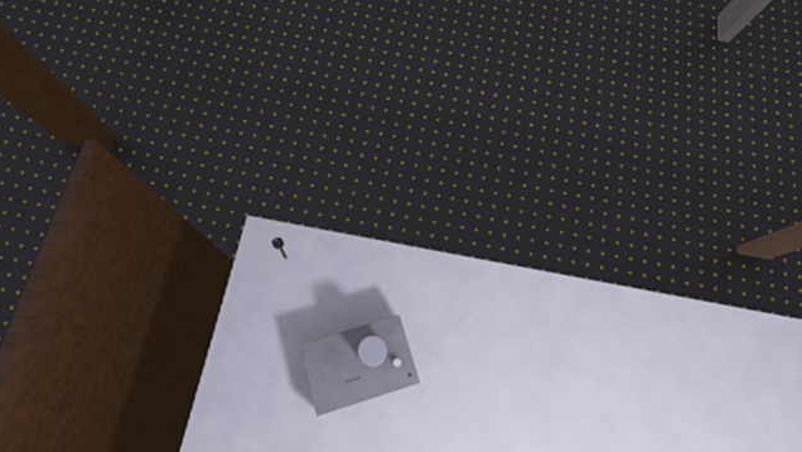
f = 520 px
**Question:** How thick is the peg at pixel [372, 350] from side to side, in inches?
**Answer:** 2.0

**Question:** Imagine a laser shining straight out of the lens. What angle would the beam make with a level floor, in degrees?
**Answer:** 73

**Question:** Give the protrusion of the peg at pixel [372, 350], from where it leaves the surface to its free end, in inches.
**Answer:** 2.3

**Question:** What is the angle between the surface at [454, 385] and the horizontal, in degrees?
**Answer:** 0

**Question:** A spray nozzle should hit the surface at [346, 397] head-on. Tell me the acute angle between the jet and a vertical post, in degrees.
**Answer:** 0

